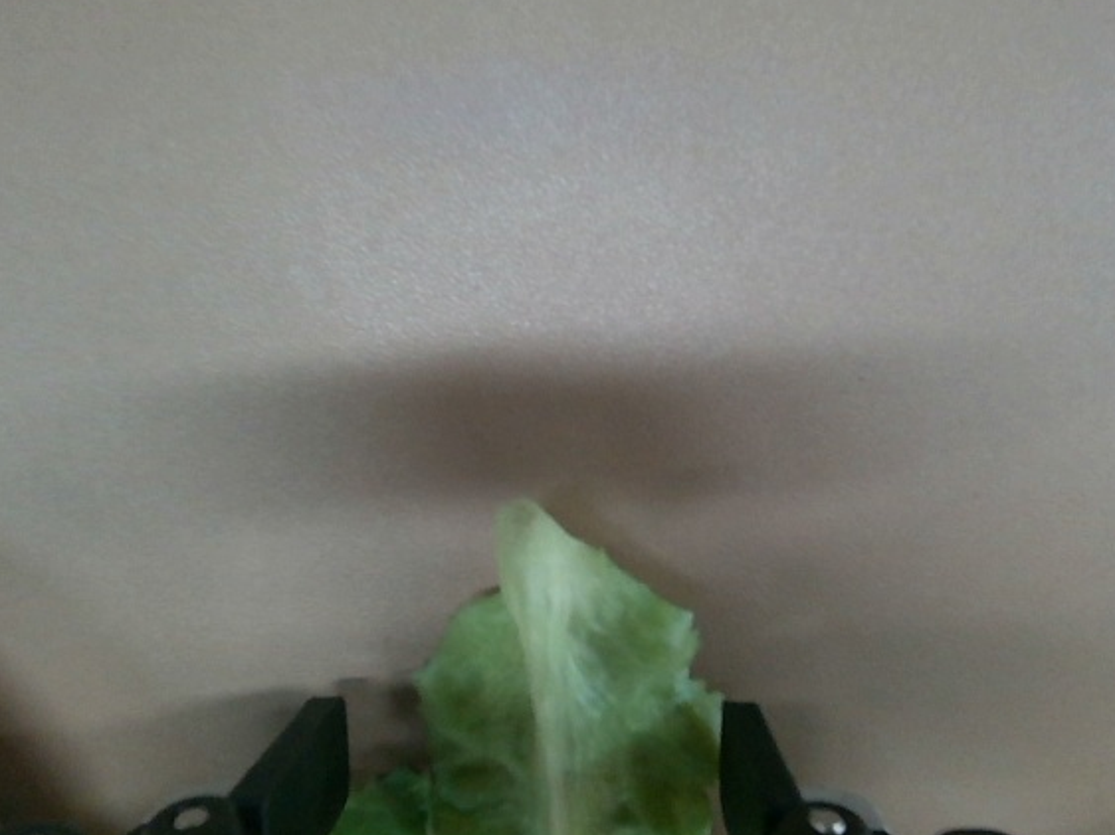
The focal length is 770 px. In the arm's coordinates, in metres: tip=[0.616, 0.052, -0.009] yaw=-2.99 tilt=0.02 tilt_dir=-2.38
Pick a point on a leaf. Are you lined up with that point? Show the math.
Leaf: at (549, 768)
Where the gripper would land: (540, 731)
Offset right in the picture ≈ 0.003 m
Offset up in the picture ≈ 0.004 m
Picture right, in the arm's axes = (cos(yaw), sin(yaw)) = (cos(-2.99), sin(-2.99)) = (-0.989, -0.151)
Picture up, in the arm's axes = (-sin(yaw), cos(yaw)) = (0.151, -0.989)
Move = offset right · picture right + offset up · picture up = 0.003 · (-0.989, -0.151) + 0.004 · (0.151, -0.989) = (-0.002, -0.004) m
New position = tip + move = (0.616, 0.052) + (-0.002, -0.004) = (0.614, 0.048) m
Distance to move = √((-0.002)² + (-0.004)²) = 0.004 m
Lined up (within 0.02 m)? 0.004 < 0.02, so yes
